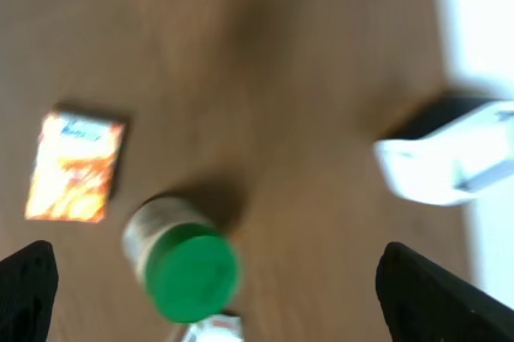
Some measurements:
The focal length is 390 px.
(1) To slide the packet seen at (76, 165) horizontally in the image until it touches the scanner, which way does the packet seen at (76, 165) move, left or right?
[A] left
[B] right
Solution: [B] right
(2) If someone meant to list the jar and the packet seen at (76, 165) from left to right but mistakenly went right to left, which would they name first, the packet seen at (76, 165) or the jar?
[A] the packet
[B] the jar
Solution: [B] the jar
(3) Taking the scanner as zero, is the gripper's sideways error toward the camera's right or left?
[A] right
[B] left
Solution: [B] left
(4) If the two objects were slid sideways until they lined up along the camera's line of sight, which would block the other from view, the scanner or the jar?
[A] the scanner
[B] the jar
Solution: [B] the jar
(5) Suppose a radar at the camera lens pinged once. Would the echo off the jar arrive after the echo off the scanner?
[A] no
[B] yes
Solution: [A] no
